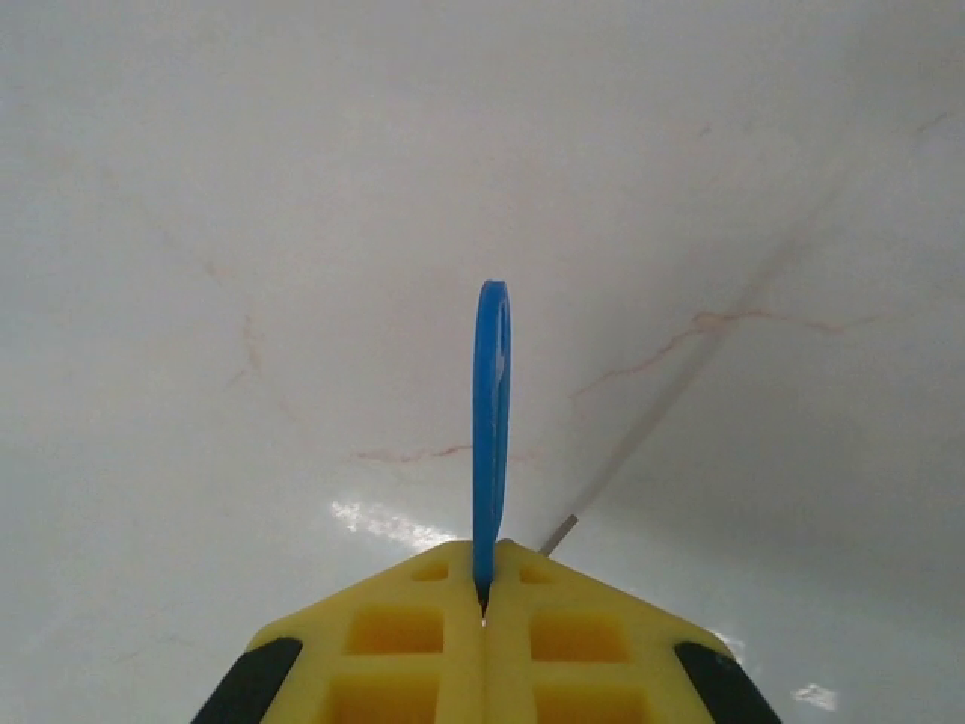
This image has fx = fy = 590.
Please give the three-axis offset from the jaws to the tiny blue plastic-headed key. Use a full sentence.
For the jaws to reach the tiny blue plastic-headed key, they need to travel 0 cm to the left, 3 cm up and 0 cm back.
